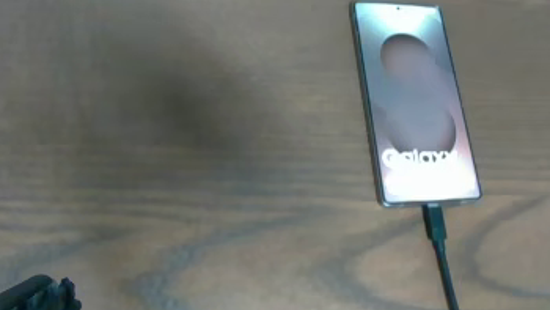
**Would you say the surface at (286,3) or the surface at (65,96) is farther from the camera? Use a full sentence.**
Of the two, the surface at (286,3) and the surface at (65,96), the farther is the surface at (286,3).

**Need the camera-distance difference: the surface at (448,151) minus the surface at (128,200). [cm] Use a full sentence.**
With the surface at (128,200) set to zero depth, the surface at (448,151) sits at 5.4 centimetres.

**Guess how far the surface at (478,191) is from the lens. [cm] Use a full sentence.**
Along the camera's viewing axis, the surface at (478,191) is 35.9 centimetres out.

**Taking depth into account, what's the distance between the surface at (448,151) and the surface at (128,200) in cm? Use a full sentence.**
The Euclidean distance from the surface at (448,151) to the surface at (128,200) measures 22.1 centimetres.

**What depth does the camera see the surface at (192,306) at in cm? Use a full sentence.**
The depth of the surface at (192,306) is 29.9 centimetres.

